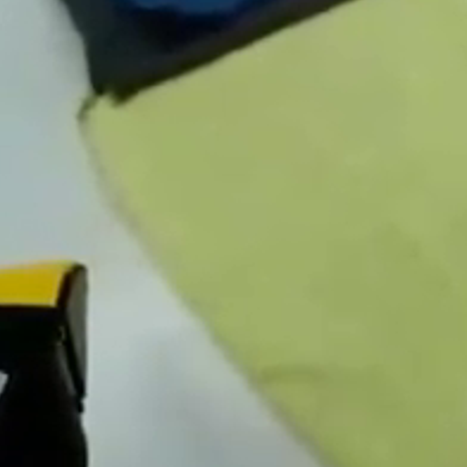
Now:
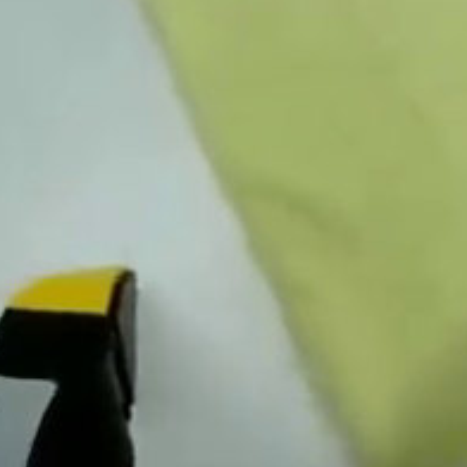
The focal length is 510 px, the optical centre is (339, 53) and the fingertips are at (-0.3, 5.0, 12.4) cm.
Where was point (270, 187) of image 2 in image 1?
[287, 368]
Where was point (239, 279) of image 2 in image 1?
[274, 448]
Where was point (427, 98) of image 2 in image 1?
[412, 226]
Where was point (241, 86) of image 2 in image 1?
[229, 268]
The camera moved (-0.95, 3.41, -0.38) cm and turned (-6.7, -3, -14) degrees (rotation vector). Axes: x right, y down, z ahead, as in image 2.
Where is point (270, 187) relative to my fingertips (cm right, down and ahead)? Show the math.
Match in image 1: (287, 368)
Lens distortion: too large to triangulate
Depth ~ 15.6 cm
Right of the camera = (x - centre x) * depth / focal length = (270 - 339) * 15.6 / 510 = -2.1 cm
Down from the camera = (y - centre y) * depth / focal length = (187 - 53) * 15.6 / 510 = 4.1 cm
From the fingertips = (right, down, depth) - fingertips = (-2.1, 4.1, 15.6) - (-0.3, 5.0, 12.4) = (-1.8, -0.9, 3.2) cm
Between the fingers? no
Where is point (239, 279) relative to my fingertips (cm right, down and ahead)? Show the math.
Match in image 1: (274, 448)
Lens distortion: too large to triangulate
Depth ~ 13.8 cm
Right of the camera ~ -2.9 cm
Down from the camera ~ 6.7 cm
From the fingertips = (right, down, depth) - fingertips = (-2.9, 6.7, 13.8) - (-0.3, 5.0, 12.4) = (-2.6, 1.7, 1.4) cm
Between the fingers? maybe
